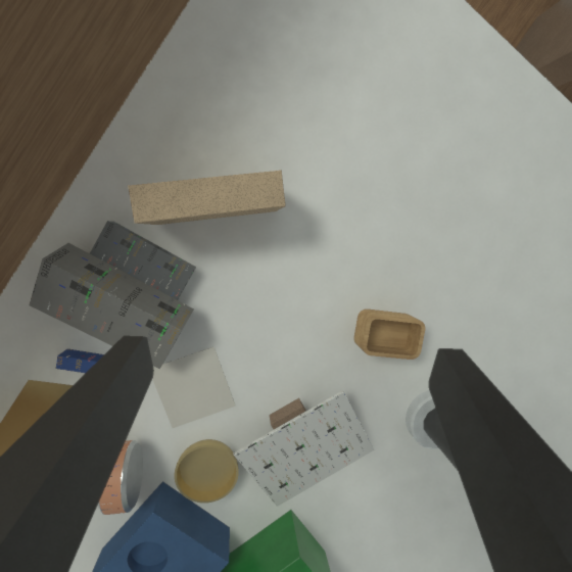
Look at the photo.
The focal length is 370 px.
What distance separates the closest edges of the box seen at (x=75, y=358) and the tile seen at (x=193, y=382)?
About 5.5 centimeters.
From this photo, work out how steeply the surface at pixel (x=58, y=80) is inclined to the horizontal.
About 90°.
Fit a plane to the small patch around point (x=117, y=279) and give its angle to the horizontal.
About 67°.
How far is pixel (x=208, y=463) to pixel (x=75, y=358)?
About 23.8 centimeters.
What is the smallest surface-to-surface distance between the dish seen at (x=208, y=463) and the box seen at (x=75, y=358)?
About 15.9 centimeters.
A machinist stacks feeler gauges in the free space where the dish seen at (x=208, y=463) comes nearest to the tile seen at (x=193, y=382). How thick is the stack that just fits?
About 3.0 centimeters.
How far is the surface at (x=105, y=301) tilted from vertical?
About 67°.
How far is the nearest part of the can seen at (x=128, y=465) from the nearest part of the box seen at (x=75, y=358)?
About 9.3 centimeters.
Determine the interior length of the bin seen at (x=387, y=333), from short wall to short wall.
About 7.4 centimeters.
